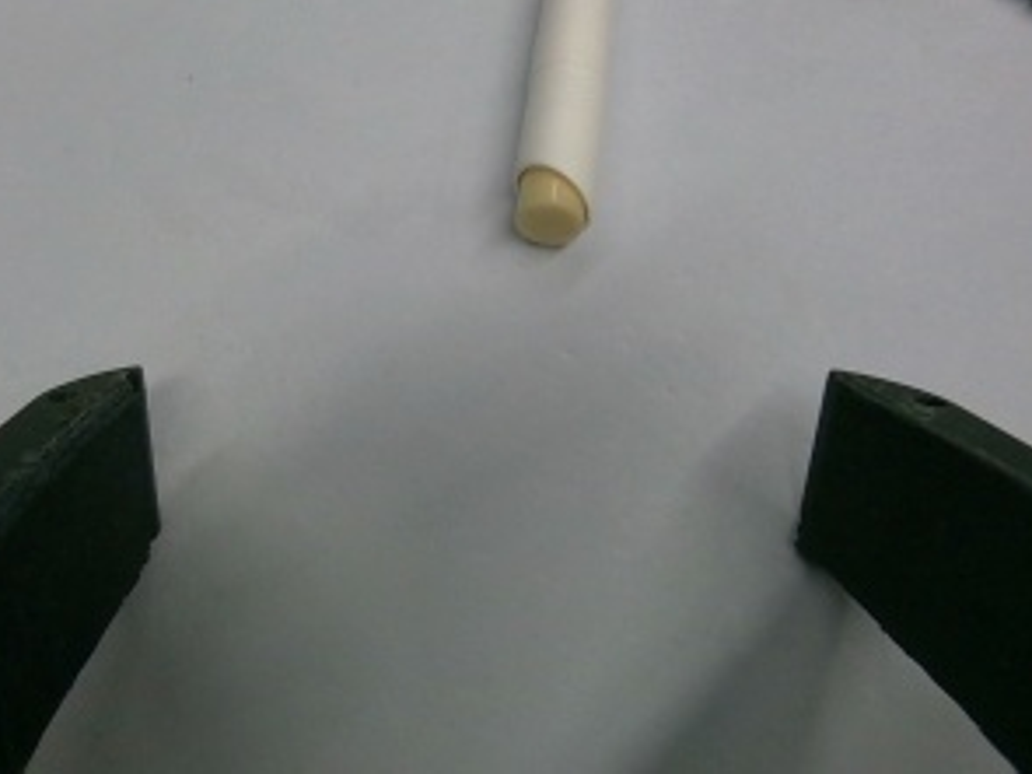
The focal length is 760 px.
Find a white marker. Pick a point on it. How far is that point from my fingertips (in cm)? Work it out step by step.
Where the fingertips would meet: at (477, 404), depth ≈ 11.4 cm
White marker: at (568, 50), depth ≈ 13.2 cm
Forward = object depth - fingertip depth = 13.2 - 11.4 = 1.8 cm
Right of the fingertips ≈ 1.7 cm
Down from the fingertips ≈ -6.0 cm
Total distance = √(forward² + right² + down²) = √(1.8² + 1.7² + (-6.0)²) = 6.5 cm
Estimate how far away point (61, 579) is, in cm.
6.8
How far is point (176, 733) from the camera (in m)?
0.089
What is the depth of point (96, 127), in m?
0.134
